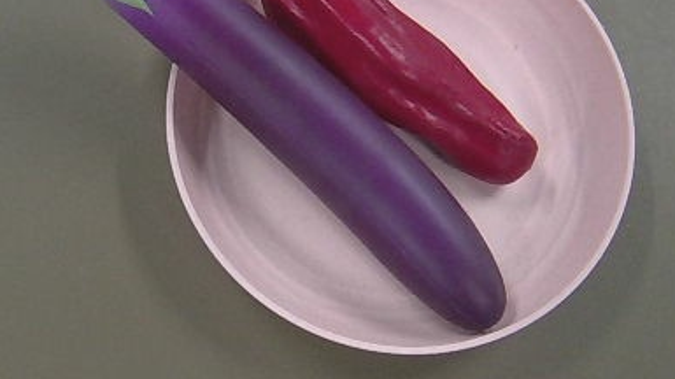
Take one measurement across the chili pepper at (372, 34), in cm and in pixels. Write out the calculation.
Actual size ≈ 3.6 cm
Opposite edges: (338, 74), (397, 7)
Size in pixels = sqrt((397 - 338)^2 + (74 - 7)^2) = 89 px
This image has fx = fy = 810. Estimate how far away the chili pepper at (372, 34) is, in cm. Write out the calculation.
Depth = focal length * actual size / size in pixels = 810 * 3.6 / 89 = 32.8 cm
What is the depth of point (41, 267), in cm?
35.6
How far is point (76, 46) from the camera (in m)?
0.375
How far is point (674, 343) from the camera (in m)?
0.357
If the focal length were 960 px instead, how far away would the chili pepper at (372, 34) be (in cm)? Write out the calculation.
Depth = focal length * actual size / size in pixels = 960 * 3.6 / 89 = 38.8 cm
